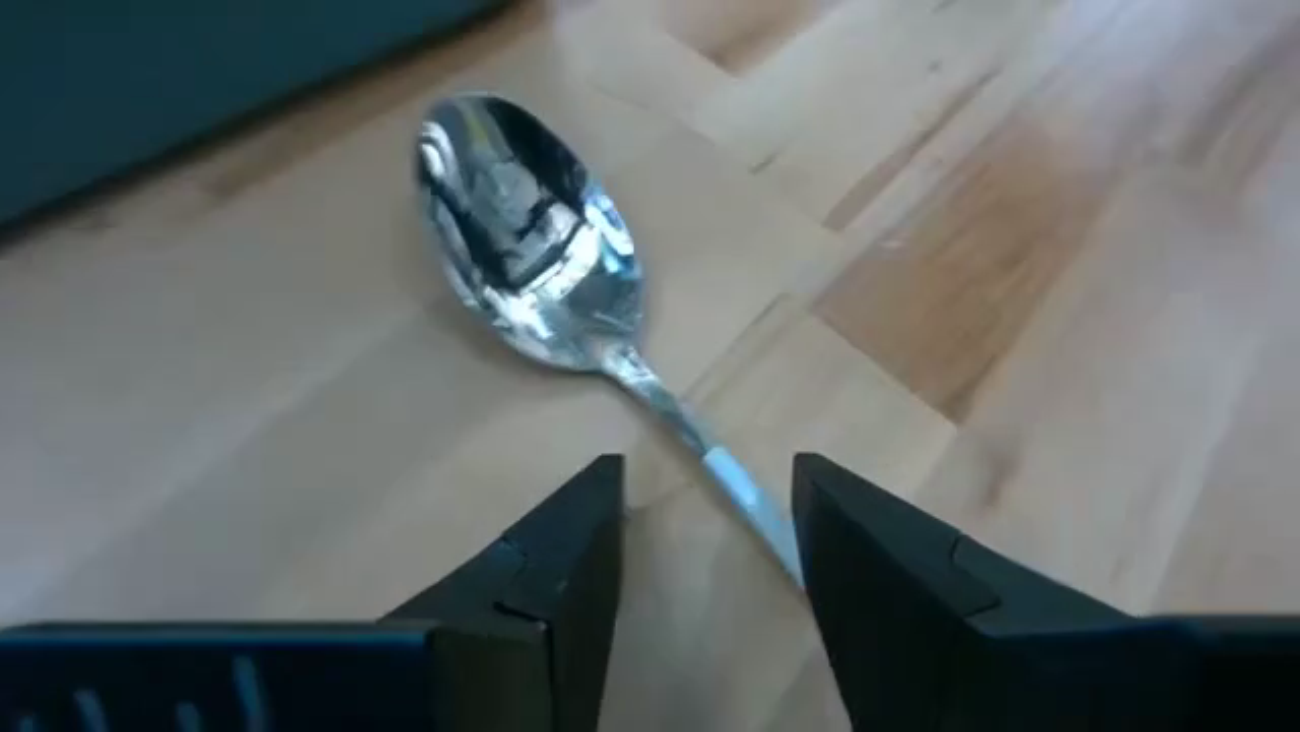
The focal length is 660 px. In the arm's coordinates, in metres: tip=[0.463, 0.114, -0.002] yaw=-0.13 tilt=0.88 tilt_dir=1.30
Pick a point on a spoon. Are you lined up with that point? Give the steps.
Spoon: at (525, 228)
Spot straight below the gripper: (709, 494)
Error right in the image ≈ -0.034 m
Error up in the image ≈ 0.038 m
Image right, in the arm's axes = (cos(yaw), sin(yaw)) = (cos(-0.13), sin(-0.13)) = (0.992, -0.130)
Image up, in the arm's axes = (-sin(yaw), cos(yaw)) = (0.130, 0.992)
Move = error right * image right + error up * image up = -0.034 * (0.992, -0.130) + 0.038 * (0.130, 0.992) = (-0.029, 0.042) m
New position = tip + move = (0.463, 0.114) + (-0.029, 0.042) = (0.434, 0.156) m
Distance to move = sqrt((-0.029)^2 + 0.042^2) = 0.051 m
Lined up (within 0.02 m)? 0.051 >= 0.02, so no
